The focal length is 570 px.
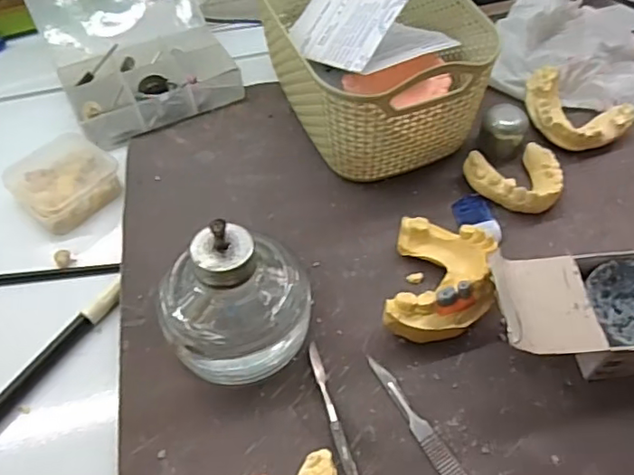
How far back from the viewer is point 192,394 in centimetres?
29.7

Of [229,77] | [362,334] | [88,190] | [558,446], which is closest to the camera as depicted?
[558,446]

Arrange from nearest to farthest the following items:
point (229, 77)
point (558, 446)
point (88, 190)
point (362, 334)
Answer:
point (558, 446) → point (362, 334) → point (88, 190) → point (229, 77)

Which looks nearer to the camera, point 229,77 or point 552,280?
point 552,280

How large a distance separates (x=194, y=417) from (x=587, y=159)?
0.296 meters

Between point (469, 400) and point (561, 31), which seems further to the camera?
point (561, 31)

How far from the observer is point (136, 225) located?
34.5 centimetres

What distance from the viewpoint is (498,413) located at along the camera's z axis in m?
0.285

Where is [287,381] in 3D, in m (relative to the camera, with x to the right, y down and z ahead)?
(-0.015, 0.074, 0.298)

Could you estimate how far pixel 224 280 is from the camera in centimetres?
26.5

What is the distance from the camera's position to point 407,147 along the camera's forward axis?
34.6cm

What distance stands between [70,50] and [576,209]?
372 millimetres

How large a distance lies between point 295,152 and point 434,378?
0.180m

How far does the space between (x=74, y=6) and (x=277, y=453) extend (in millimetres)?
351

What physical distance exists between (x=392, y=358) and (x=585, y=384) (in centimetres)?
10.1

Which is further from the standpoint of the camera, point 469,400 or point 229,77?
point 229,77

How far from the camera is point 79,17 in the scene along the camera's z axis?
42.6cm

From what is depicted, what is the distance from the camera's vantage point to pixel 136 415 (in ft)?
0.945

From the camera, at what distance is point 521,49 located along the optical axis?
418 mm

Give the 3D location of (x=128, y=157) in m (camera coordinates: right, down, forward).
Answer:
(-0.125, -0.053, 0.384)

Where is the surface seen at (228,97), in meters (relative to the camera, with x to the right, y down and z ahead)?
(-0.065, -0.103, 0.416)

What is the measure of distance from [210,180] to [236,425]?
161mm

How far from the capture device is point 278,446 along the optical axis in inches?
11.06
